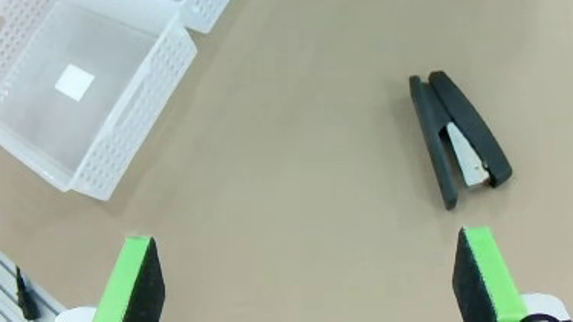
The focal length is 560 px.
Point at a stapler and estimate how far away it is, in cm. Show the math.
Position in the image: (456, 138)
Endpoints: (425, 144), (486, 124)
Apparent span = √((486 − 425)² + (144 − 124)²) = 64 px
Physical span ≈ 5.5 cm
Depth = focal length × physical span ÷ apparent span = 560 × 5.5 ÷ 64 = 48.1 cm
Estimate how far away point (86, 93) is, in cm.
62.2
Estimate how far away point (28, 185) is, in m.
0.589
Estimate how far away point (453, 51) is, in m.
0.522
